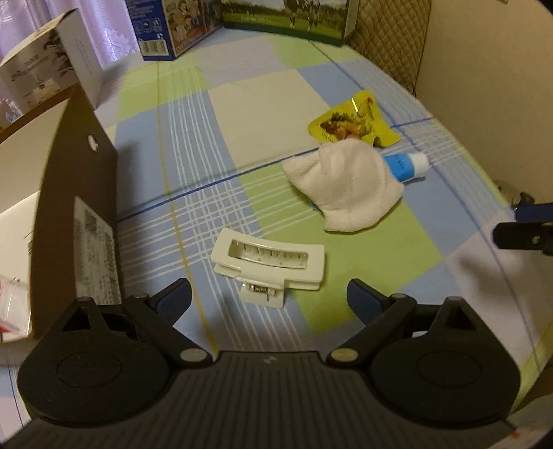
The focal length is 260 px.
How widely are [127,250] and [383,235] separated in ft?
0.780

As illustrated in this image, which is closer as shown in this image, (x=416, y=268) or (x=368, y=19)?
(x=416, y=268)

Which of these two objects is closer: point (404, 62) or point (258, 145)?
point (258, 145)

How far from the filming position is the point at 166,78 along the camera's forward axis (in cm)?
35.3

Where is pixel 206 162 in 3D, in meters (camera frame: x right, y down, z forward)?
(-0.068, -0.060, 0.263)

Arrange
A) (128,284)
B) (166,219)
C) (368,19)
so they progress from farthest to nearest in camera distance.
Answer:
(368,19), (166,219), (128,284)

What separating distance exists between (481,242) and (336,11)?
0.422m

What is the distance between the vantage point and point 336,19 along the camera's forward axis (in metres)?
0.344

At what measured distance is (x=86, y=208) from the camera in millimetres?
169

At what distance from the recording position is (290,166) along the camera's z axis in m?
0.210

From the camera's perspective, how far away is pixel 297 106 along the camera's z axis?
305mm

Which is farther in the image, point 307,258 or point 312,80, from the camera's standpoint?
point 312,80

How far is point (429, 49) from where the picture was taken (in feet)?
1.943

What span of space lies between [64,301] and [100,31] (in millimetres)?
1388

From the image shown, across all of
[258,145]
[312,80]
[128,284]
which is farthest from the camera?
[312,80]

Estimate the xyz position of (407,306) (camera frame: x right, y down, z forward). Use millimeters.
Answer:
(51, 32, 82)

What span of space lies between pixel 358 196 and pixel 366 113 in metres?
0.146

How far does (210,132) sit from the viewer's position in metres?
0.284

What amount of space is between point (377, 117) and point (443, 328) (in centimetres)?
29.5

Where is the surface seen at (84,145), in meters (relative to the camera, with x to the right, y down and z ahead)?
(-0.169, -0.067, 0.184)

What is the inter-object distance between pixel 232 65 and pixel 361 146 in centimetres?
28.2

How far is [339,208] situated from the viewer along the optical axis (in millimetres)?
207

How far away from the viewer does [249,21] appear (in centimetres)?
41.7
